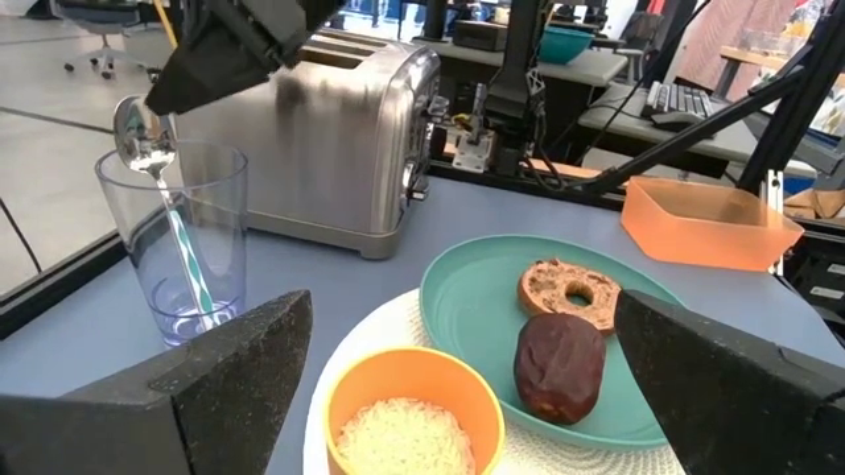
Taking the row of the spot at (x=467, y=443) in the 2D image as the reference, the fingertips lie above it.
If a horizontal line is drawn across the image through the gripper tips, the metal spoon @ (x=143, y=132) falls above it.
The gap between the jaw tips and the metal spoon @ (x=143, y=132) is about 26.8 cm.
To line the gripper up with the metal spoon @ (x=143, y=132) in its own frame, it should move 19.3 cm left and 2.8 cm up.
